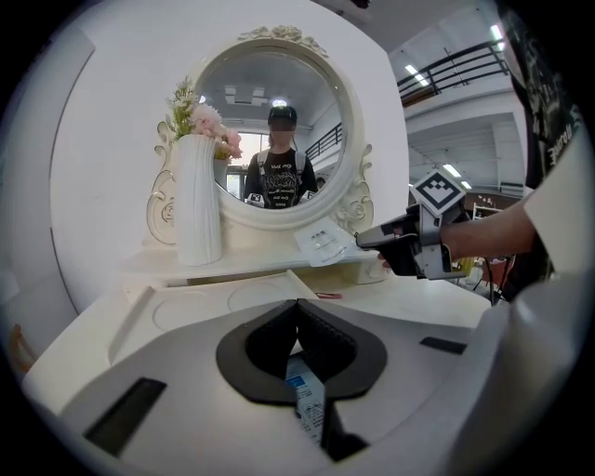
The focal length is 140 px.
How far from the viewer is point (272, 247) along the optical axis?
14.00 inches

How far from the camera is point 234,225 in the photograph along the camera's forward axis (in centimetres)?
32.6

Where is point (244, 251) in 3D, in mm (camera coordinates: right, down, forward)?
(-121, 40, 318)

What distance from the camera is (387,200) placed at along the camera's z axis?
0.487 metres

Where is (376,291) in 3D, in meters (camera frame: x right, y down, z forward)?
(0.206, 0.146, 0.315)

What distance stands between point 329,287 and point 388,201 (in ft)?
1.371

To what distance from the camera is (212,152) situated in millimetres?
219

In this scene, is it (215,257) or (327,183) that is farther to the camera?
(327,183)

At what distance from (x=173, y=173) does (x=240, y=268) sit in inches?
10.65

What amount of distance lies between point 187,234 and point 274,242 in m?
0.208

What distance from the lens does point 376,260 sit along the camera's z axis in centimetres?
33.4

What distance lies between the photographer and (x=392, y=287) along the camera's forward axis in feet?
1.071

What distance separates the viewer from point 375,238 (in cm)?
21.9

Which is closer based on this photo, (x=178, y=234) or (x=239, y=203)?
(x=178, y=234)

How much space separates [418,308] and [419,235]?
0.205m

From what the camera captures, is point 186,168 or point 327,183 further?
point 327,183

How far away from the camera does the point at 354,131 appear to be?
0.357m
